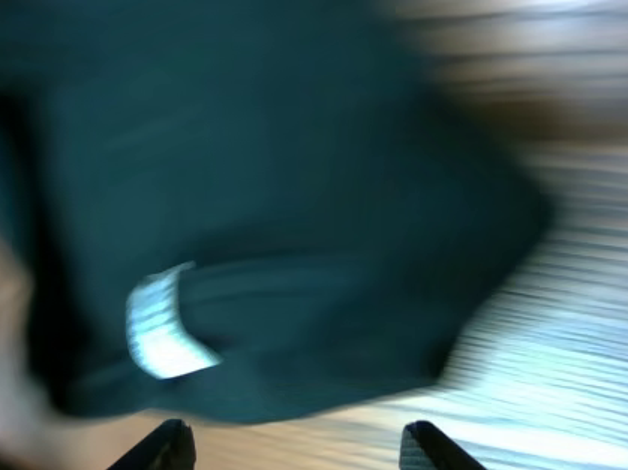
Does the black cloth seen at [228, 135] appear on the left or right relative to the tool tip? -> Left.
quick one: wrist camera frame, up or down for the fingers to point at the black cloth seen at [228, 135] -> Up.
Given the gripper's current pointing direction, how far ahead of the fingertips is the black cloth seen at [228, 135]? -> Around 0.117 meters.
